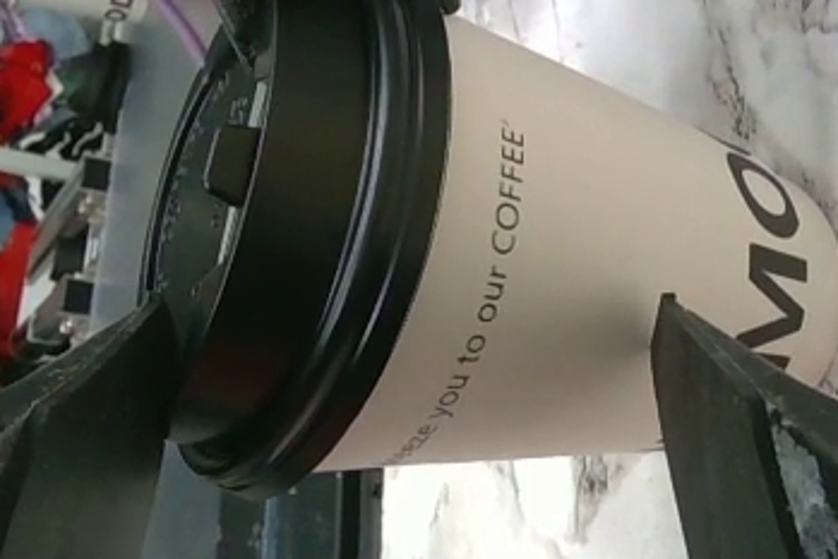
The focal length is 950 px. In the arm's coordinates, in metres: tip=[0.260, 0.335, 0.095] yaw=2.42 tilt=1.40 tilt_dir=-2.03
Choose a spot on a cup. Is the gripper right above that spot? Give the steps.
Cup: at (591, 267)
Spot straight below the gripper: (417, 336)
Gap right in the image ~ 0.022 m
Gap up in the image ~ 0.008 m
Image right, in the arm's axes = (cos(yaw), sin(yaw)) = (cos(2.42), sin(2.42)) = (-0.751, 0.661)
Image up, in the arm's axes = (-sin(yaw), cos(yaw)) = (-0.661, -0.751)
Move = gap right * image right + gap up * image up = 0.022 * (-0.751, 0.661) + 0.008 * (-0.661, -0.751) = (-0.022, 0.009) m
Target = tip + move = (0.260, 0.335) + (-0.022, 0.009) = (0.238, 0.344) m
Length of the move = sqrt((-0.022)**2 + 0.009**2) = 0.024 m
Lined up (within 0.02 m)? 0.024 >= 0.02, so no
